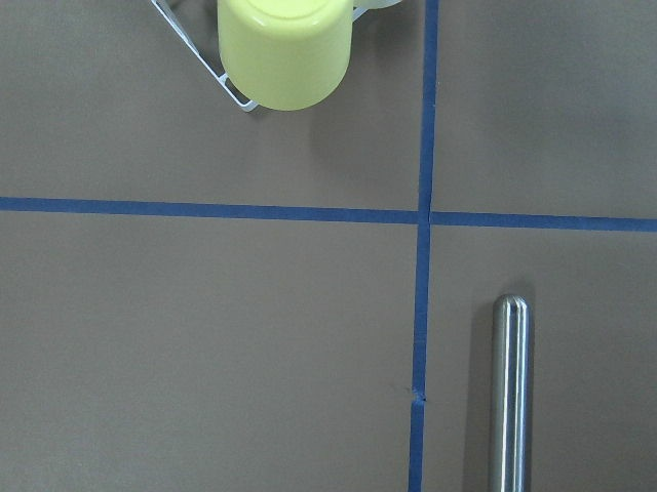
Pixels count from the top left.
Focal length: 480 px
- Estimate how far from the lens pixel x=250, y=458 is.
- 14.1 inches or so.
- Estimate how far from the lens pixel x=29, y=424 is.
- 14.0 inches or so.
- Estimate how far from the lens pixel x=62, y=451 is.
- 14.0 inches or so.
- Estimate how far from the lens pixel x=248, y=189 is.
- 14.0 inches or so.
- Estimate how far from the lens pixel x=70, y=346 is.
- 14.0 inches or so.
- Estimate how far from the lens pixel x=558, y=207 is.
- 14.1 inches or so.
